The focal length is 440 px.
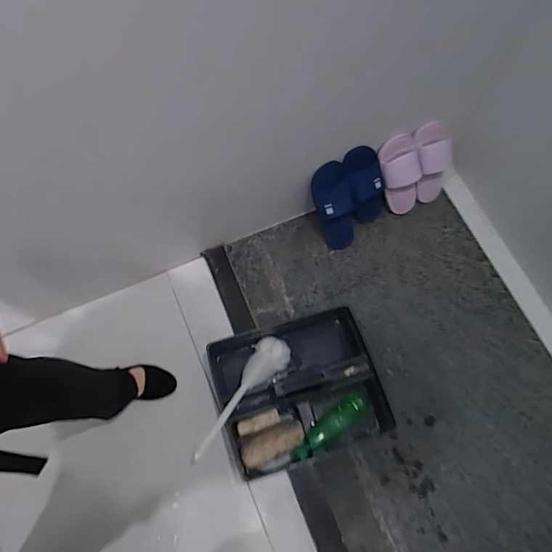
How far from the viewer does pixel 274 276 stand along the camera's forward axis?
1.23m

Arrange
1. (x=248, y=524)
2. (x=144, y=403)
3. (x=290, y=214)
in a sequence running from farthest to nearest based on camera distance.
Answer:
(x=290, y=214) → (x=144, y=403) → (x=248, y=524)

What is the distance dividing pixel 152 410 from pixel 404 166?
925 mm

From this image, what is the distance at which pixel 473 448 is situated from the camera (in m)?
1.08

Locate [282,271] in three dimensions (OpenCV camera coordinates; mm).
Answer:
(18, -13, 1240)

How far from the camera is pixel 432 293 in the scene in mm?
1206

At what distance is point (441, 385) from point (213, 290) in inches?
25.75

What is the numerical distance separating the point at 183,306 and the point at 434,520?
31.94 inches

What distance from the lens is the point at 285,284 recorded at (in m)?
1.22

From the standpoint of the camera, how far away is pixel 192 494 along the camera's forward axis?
1.07m

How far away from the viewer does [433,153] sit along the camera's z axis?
1157 millimetres

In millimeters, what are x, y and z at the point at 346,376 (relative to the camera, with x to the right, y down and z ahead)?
(171, 245, 1061)

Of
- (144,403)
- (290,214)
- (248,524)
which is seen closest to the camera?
(248,524)

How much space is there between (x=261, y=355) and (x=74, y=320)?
0.53 m

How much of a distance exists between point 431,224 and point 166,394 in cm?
88.3

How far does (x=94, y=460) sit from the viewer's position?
111.4cm

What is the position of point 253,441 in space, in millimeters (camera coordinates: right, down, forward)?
(-51, 373, 980)

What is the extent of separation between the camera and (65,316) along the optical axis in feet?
3.91

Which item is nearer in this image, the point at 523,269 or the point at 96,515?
the point at 96,515

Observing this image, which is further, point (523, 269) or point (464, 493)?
point (523, 269)

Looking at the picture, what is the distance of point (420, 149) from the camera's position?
1154 mm

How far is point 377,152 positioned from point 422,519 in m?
0.92

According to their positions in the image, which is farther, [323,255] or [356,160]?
[323,255]
